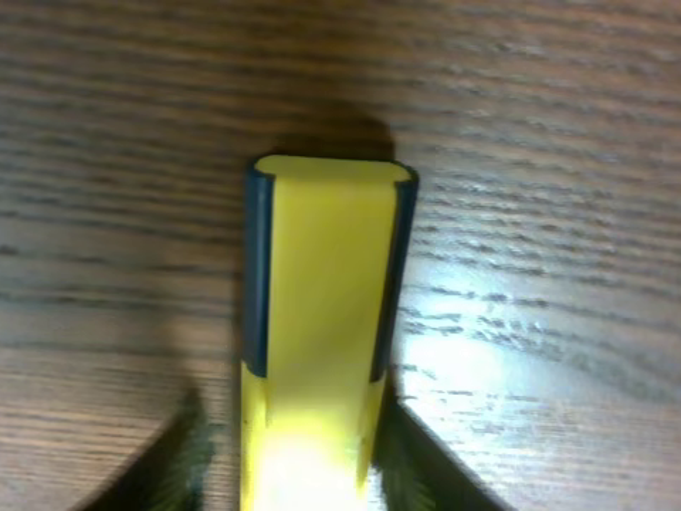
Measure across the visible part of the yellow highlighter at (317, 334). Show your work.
Physical size: about 2.2 cm
Edge pixels: (244, 332), (390, 336)
Apparent size = sqrt((390 - 244)^2 + (336 - 332)^2) = 146 px
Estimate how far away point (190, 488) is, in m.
0.077
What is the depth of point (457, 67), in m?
0.066
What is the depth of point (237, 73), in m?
0.067
